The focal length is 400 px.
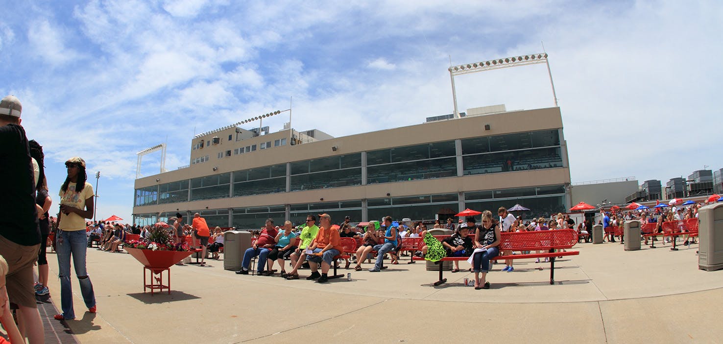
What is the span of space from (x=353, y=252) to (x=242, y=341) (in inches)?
274

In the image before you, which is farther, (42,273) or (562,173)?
(562,173)

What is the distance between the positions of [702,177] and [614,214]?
863 inches

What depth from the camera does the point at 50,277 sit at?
9.09m

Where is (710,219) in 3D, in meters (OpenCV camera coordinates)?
(6.29, 0.86, 7.29)

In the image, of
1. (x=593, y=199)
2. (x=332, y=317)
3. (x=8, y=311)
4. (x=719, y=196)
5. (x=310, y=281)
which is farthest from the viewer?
(x=593, y=199)

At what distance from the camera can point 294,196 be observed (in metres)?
37.3

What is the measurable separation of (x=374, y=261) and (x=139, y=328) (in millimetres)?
10388

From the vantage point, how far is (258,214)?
40.4 meters

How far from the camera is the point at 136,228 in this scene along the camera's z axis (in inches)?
995

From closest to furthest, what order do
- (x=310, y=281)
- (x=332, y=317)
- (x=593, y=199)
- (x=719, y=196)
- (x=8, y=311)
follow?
(x=8, y=311) < (x=332, y=317) < (x=310, y=281) < (x=719, y=196) < (x=593, y=199)

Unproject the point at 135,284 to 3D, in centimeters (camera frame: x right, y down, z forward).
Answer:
(-442, 220, 792)

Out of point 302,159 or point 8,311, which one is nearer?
point 8,311

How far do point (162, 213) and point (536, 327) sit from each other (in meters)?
55.1

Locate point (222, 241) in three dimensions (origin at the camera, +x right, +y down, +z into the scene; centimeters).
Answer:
(-570, 283, 1652)

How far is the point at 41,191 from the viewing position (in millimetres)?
4758

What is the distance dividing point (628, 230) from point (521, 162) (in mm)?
14616

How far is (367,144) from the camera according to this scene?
33.5 m

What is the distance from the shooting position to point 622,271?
830cm

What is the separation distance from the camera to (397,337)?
422 cm

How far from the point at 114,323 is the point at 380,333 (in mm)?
3166

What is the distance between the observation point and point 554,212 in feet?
88.2

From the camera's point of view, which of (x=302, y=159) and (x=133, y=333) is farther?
(x=302, y=159)
